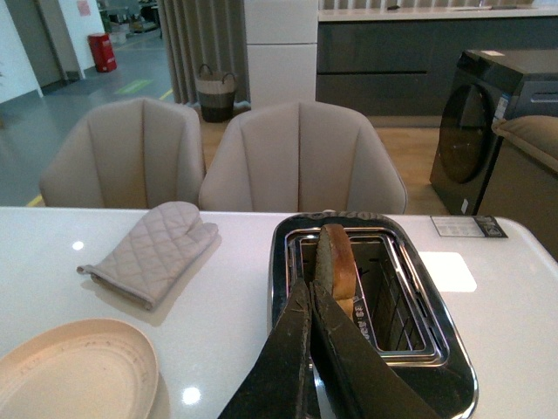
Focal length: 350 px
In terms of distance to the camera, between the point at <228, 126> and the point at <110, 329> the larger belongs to the point at <228, 126>.
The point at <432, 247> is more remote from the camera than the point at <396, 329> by 321 mm.
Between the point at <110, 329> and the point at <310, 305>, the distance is 483 mm.
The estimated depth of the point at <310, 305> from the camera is 86 mm.
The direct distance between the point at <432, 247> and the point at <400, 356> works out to 455 mm.
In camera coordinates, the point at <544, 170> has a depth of 1295 mm.
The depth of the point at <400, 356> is 260 mm.
